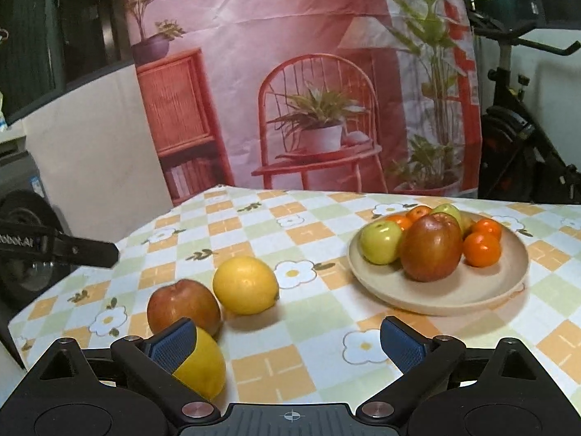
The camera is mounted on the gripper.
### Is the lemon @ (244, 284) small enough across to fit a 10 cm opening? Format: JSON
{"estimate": true}

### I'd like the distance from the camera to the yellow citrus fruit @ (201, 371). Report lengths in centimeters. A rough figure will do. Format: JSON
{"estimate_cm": 18}

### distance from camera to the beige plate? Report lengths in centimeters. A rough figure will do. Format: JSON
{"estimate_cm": 25}

